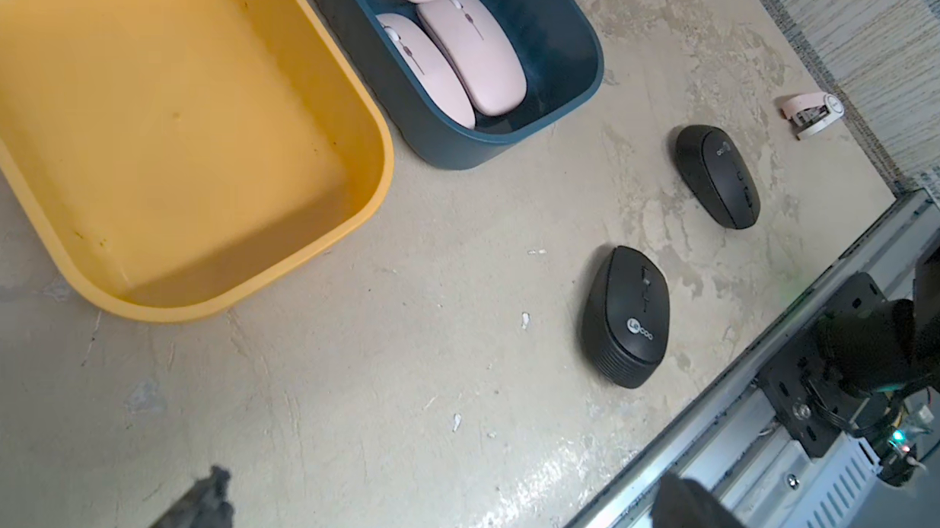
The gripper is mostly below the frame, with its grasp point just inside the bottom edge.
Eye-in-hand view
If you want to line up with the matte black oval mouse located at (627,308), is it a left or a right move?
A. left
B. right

B

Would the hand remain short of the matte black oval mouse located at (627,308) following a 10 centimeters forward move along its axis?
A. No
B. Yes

B

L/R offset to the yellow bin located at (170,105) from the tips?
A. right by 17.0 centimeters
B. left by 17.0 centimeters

B

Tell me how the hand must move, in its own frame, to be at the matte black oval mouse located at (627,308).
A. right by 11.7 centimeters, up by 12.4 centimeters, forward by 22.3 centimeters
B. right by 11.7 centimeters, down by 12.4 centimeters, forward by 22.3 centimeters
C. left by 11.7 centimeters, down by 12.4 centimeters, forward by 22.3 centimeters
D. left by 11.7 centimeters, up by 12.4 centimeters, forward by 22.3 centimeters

B

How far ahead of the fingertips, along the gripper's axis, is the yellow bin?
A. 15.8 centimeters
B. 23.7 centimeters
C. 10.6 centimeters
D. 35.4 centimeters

B

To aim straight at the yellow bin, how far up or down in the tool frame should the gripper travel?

up by 0.5 centimeters

